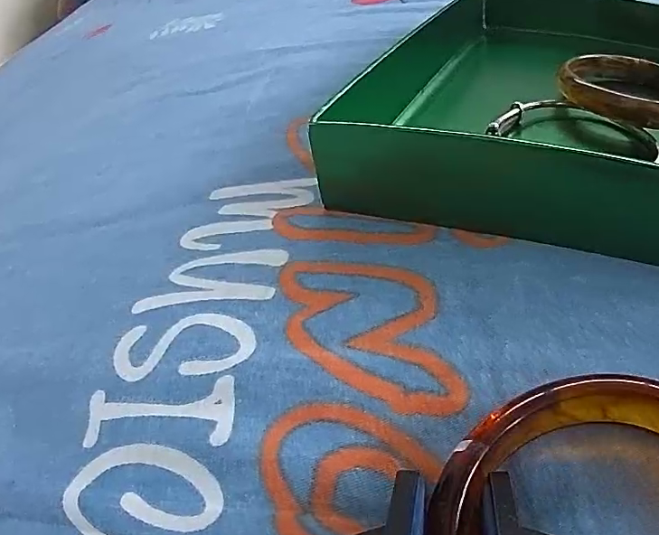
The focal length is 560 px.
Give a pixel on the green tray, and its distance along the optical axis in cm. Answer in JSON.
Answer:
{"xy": [621, 206], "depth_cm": 14.3}

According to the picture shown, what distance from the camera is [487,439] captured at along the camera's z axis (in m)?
0.11

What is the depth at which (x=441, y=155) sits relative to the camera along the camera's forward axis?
163 mm

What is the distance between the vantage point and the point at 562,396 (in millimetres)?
113

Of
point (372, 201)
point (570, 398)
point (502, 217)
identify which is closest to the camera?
point (570, 398)

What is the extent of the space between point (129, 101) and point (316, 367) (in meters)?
0.28

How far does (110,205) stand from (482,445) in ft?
0.67

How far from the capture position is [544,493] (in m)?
0.11

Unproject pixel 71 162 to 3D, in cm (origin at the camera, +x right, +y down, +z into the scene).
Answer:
(-15.4, -6.5, 30.2)

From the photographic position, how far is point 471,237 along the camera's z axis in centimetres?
17.3

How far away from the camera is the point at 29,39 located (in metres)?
1.23

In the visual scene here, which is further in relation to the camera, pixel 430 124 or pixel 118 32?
pixel 118 32

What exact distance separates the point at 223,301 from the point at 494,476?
104mm

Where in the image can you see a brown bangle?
[635, 89]

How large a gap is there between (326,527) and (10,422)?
4.63 inches

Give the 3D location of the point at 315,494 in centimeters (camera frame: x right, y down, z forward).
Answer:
(-0.5, 5.1, 12.0)

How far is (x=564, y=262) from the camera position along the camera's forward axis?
157 mm

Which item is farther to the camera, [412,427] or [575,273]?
[575,273]

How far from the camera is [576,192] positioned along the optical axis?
0.487ft
